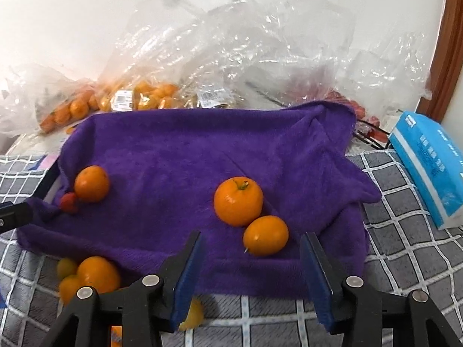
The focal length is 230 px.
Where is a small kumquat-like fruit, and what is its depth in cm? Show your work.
Location: (265, 235)
Endpoints: (243, 242), (288, 229)
Apparent size = sqrt((288 - 243)**2 + (242 - 229)**2) = 47 px
True size ~ 3.6 cm
Distance from the camera = focal length * true size / apparent size = 230 * 3.6 / 47 = 17.6 cm
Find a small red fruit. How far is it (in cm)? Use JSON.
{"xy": [69, 203], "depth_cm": 18.4}
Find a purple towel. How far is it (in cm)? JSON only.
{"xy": [189, 163], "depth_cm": 25.8}
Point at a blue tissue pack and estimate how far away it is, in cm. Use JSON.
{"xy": [437, 167], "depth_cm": 19.8}
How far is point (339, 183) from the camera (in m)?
0.199
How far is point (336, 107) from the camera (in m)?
0.292
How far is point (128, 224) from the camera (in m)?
0.194
